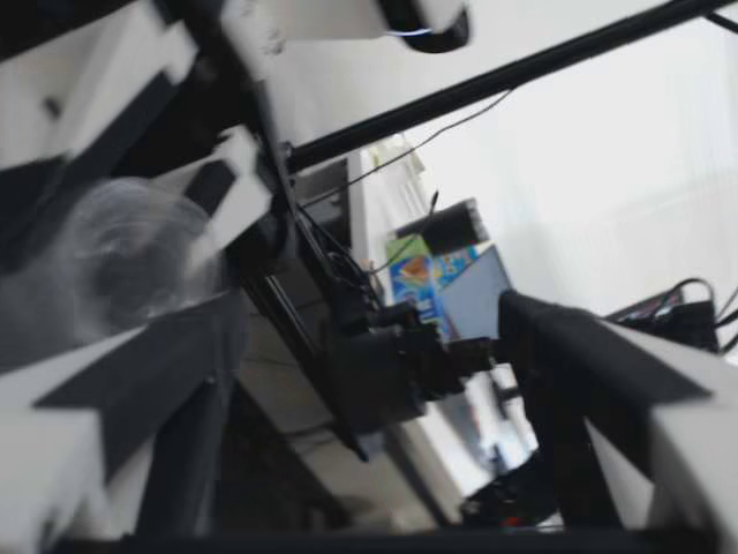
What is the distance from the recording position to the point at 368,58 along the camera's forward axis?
2.738ft

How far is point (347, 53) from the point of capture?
0.82m

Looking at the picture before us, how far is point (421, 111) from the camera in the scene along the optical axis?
2.420 ft

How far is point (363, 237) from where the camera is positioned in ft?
3.80

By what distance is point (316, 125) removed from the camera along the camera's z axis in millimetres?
857

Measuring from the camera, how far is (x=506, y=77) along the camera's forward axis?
0.72 m

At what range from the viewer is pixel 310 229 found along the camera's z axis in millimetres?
866

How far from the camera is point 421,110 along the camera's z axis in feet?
2.42

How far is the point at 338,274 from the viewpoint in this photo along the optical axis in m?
0.88
